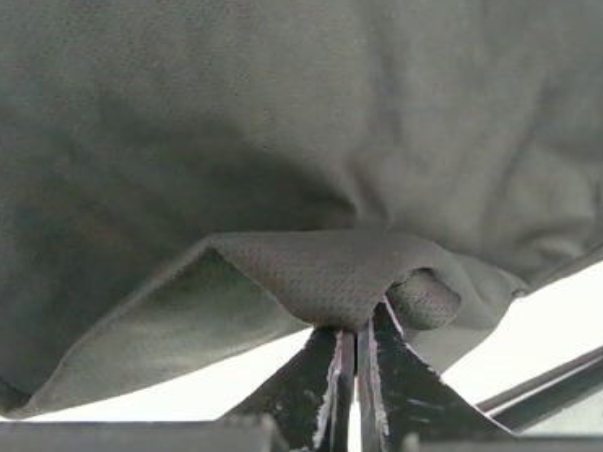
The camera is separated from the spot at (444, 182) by 243 millimeters.
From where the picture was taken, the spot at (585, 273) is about 302 millimeters away.
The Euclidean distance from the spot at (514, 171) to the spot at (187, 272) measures 145 millimeters.
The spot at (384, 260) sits 140 millimeters from the camera.
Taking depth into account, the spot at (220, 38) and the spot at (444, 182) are 104 millimeters apart.
